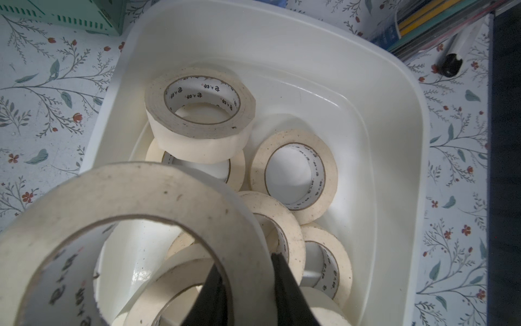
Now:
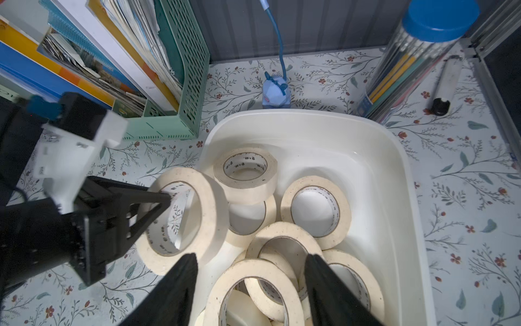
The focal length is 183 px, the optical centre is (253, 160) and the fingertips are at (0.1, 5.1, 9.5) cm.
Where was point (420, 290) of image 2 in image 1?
[405, 280]
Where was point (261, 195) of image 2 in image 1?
[228, 151]
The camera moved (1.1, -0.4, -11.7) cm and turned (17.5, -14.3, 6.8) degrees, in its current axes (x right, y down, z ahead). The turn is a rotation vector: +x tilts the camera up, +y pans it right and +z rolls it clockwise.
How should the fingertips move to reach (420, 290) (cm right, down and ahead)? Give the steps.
Same point in image 1: (405, 280)
Lens distortion: small
Without the rotation = (405, 280) rotated by (-17.5, 14.3, -6.8) degrees = (635, 427)
Shift in x = 635 - 420 = 215 px
Pixels from centre = 635 - 253 = 382 px
Depth = (focal length * move right - pixels from centre * move ahead) / shift = (183 * 1.1 - 382 * (-11.7)) / 215 = (201.3 - (-4469.4)) / 215 = 4670.7 / 215 = 21.7 cm
Right of the camera ~ 19.9 cm
Down from the camera ~ 14.4 cm
From the fingertips = (right, down, depth) - fingertips = (19.9, 14.4, 21.7) - (0.1, 5.1, 9.5) = (19.8, 9.3, 12.2) cm
Between the fingers? no
